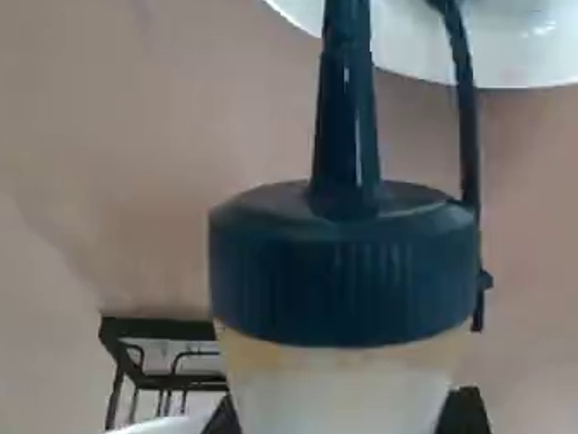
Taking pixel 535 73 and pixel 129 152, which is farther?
pixel 129 152

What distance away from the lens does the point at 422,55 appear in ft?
0.68

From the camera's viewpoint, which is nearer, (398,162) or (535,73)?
(535,73)

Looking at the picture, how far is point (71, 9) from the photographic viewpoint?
0.777 feet

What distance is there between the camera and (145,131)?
11.51 inches

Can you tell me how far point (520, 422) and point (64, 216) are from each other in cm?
51.9

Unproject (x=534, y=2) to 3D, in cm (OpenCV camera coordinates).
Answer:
(7.6, -6.7, 19.7)

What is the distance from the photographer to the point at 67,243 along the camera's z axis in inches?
15.29

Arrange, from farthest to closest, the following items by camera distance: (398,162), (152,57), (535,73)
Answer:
(398,162)
(152,57)
(535,73)

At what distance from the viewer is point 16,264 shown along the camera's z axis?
41.8 cm

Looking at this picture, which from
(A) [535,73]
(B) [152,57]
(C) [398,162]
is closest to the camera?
(A) [535,73]

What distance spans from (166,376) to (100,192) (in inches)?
10.84

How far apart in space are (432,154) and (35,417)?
60.8 centimetres

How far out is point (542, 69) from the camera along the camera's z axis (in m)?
0.20

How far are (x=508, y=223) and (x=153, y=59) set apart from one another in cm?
18.8

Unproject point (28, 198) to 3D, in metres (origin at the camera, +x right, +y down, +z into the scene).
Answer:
(-0.126, -0.009, 0.350)

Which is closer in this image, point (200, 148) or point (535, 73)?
point (535, 73)

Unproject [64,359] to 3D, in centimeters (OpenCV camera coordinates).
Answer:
(-17.6, 11.3, 56.5)

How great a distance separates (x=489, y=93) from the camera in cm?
24.8

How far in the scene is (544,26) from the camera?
7.88 inches

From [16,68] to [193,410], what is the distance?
17.61 inches

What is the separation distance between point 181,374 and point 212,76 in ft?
1.19

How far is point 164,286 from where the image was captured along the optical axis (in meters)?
0.43
